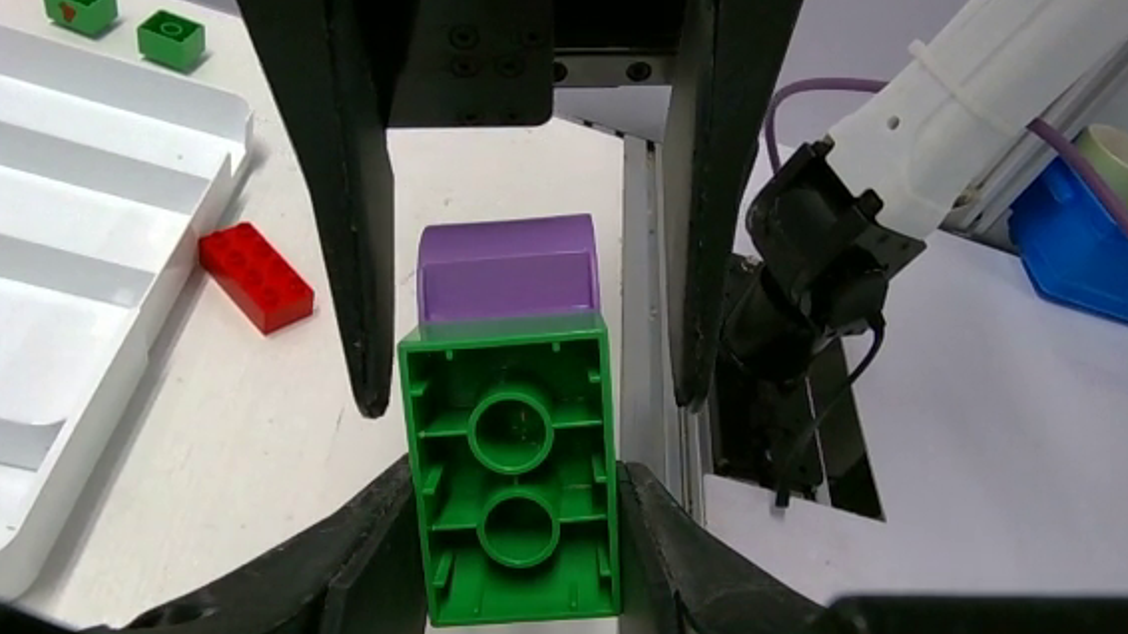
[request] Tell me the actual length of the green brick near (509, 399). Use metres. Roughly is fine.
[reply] 0.05
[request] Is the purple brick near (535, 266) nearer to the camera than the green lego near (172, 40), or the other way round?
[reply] purple brick
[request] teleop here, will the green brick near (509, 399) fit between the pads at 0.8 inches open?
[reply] no
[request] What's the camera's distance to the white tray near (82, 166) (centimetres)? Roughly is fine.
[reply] 43
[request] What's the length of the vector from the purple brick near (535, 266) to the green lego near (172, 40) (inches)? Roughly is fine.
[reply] 20
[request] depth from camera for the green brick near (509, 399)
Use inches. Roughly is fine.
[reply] 5
